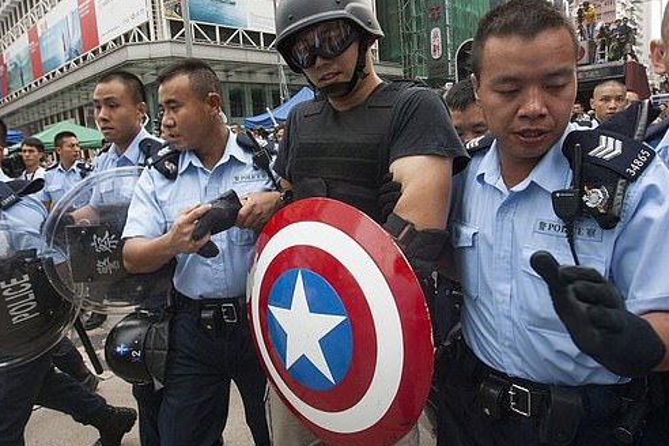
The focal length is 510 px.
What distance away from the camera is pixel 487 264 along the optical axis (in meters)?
1.38

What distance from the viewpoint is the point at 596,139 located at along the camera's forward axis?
1228 millimetres

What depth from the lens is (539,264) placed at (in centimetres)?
95

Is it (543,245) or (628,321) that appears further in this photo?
(543,245)

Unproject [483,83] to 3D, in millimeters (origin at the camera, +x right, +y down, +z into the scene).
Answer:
(383, -357, 1299)

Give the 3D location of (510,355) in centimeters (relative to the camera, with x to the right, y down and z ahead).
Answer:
(47, 35, 132)

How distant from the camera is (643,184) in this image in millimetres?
1105

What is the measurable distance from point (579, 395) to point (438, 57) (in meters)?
37.3

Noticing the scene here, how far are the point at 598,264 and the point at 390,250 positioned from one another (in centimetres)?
49

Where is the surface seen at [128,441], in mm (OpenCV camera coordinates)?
(-1209, 1287, 3035)

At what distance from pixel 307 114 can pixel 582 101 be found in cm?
1353

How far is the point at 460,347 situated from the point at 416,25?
1514 inches

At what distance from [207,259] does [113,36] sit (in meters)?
26.8

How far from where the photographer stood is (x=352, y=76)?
1610 millimetres

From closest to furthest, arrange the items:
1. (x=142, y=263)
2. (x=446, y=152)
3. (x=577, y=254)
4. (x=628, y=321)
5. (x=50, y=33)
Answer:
(x=628, y=321) < (x=577, y=254) < (x=446, y=152) < (x=142, y=263) < (x=50, y=33)

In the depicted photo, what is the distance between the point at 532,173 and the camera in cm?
130

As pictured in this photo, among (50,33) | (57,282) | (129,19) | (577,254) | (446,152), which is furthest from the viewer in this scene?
(50,33)

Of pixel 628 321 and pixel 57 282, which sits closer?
pixel 628 321

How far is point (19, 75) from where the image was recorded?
37.3 metres

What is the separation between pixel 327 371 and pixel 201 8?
2582 cm

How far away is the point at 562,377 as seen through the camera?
1243 millimetres

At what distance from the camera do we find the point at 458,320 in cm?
156

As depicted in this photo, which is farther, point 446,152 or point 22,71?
point 22,71
